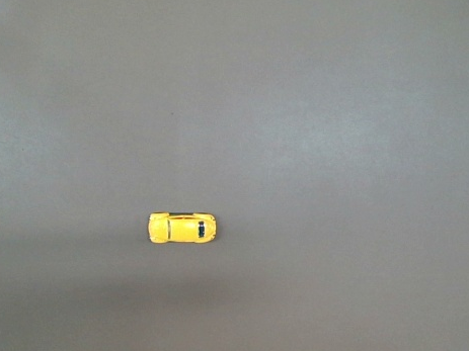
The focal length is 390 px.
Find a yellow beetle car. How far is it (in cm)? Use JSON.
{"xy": [183, 229], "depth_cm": 58.9}
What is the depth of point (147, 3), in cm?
58.6
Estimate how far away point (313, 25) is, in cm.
58.5
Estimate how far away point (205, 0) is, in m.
0.583
